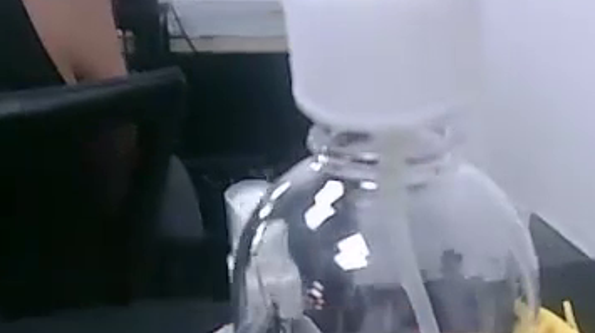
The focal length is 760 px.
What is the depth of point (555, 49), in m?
1.35
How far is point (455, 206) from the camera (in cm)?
9.7
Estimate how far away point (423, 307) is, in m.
0.09
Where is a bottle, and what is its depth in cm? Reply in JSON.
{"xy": [388, 286], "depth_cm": 9.4}
